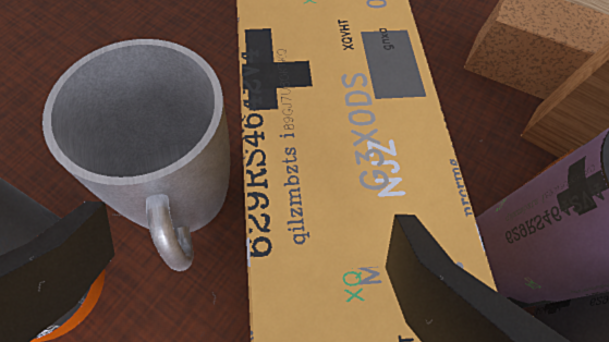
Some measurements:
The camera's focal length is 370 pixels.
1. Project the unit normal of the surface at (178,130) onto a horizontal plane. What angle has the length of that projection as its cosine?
8 degrees
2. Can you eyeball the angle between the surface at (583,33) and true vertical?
90 degrees
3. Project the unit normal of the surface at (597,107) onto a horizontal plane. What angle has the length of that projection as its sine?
90 degrees
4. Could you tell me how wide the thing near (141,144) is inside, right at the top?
74 mm
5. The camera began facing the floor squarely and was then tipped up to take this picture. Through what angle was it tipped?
28 degrees
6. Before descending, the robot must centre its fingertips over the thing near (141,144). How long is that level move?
95 mm
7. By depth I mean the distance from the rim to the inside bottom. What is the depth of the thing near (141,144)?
85 mm
